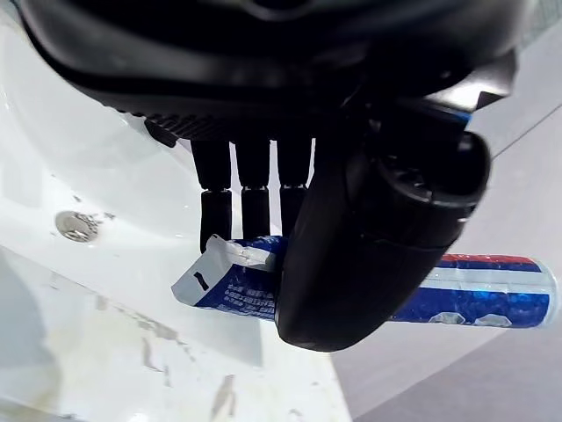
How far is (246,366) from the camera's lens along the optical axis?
259 mm

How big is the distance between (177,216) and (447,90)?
486mm

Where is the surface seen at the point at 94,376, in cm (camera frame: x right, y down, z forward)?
(-11.4, 8.8, 15.2)

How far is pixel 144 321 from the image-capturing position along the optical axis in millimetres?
212

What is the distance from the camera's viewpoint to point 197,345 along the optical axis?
23.1 centimetres

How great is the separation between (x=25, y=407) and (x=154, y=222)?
1.202 ft

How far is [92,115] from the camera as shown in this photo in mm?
377

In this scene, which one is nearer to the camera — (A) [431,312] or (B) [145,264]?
(A) [431,312]

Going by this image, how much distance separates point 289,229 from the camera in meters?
0.127

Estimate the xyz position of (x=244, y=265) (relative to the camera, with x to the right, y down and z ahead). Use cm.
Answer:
(-1.8, 1.5, 9.5)

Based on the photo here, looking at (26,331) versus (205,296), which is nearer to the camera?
(205,296)

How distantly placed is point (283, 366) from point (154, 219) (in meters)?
0.324

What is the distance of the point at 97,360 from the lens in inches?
6.27

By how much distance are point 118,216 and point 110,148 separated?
10.8 centimetres

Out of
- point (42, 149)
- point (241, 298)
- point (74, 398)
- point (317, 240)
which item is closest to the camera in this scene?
point (317, 240)

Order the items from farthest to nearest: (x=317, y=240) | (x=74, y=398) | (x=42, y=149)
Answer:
1. (x=42, y=149)
2. (x=74, y=398)
3. (x=317, y=240)

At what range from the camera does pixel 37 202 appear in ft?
1.153

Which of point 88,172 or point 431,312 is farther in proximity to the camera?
point 88,172

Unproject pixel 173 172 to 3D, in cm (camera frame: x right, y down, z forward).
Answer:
(-20.2, -8.2, 44.4)

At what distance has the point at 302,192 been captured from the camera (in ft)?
0.415

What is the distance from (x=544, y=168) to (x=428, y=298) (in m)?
0.737

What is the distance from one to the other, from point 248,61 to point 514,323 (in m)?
0.124

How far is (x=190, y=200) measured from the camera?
47.0cm
